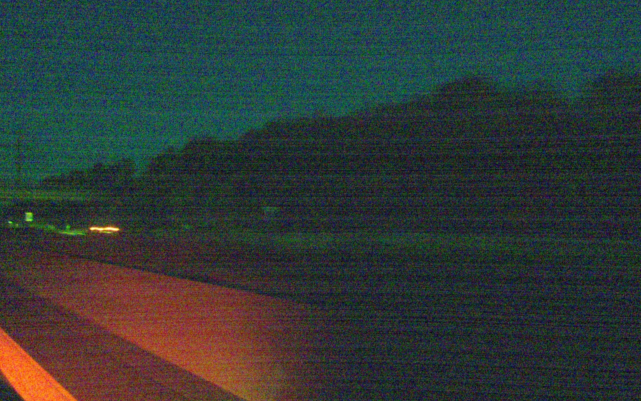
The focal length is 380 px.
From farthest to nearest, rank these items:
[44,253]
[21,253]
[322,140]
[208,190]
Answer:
[208,190]
[322,140]
[21,253]
[44,253]

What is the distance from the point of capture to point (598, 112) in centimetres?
2460

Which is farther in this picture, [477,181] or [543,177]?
[477,181]

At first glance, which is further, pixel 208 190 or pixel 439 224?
pixel 208 190

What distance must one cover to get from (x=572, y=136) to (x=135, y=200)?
200ft

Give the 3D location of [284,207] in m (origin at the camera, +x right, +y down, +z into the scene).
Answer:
(-3.75, 0.74, 39.63)

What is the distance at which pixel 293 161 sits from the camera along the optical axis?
43.9 m

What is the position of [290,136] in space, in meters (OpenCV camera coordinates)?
(-3.72, -7.77, 48.08)

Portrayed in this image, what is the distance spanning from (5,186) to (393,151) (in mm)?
65138

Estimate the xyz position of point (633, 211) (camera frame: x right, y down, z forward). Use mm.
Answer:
(17691, 583, 21771)

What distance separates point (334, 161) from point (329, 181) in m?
3.34

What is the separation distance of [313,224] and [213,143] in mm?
28020

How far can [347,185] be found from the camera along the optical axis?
3560 cm

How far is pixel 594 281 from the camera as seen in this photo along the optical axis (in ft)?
7.51

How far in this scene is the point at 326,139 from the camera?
4032 cm

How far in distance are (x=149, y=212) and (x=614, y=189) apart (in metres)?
52.4

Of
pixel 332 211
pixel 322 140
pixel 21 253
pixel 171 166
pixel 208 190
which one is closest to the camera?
pixel 21 253

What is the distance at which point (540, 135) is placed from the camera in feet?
87.0

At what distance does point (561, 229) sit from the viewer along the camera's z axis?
23371 millimetres

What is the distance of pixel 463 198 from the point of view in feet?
94.3

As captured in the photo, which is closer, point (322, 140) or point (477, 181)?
point (477, 181)

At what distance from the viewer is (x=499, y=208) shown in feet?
91.1

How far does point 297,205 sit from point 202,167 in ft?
83.2
